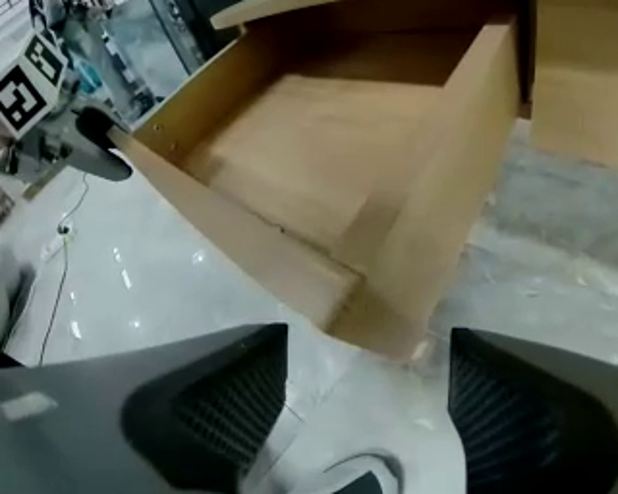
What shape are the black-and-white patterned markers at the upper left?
Square

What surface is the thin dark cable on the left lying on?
Floor

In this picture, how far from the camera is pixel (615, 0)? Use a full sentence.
Measured from the camera, pixel (615, 0) is 5.3 centimeters away.

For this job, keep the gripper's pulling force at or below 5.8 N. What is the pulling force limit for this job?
5.8 N

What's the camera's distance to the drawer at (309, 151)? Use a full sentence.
The drawer at (309, 151) has a depth from the camera of 24.2 centimeters.

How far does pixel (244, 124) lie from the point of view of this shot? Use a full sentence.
Pixel (244, 124) has a depth from the camera of 32.0 centimeters.

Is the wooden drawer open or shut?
Open

